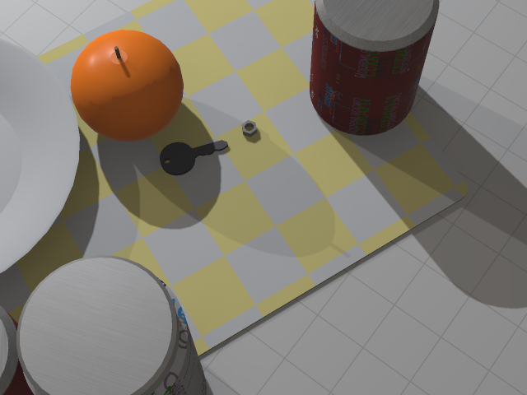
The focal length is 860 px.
The straight-line distance between the jar near (107, 333) and the surface at (391, 138) is 279 millimeters.
The straight-line distance between the key near (186, 155) and the surface at (84, 271) is 199 millimeters.
The straight-line distance between the can near (368, 61) and the nut near (249, 124) is 118 millimeters.
The straight-line distance between the surface at (332, 149) and the surface at (440, 16) is 140 millimeters.
The straight-line distance between the surface at (445, 8) and the surface at (165, 319) is 366 millimeters.
In this image, the depth of the nut near (249, 124) is roughly 597 millimeters.
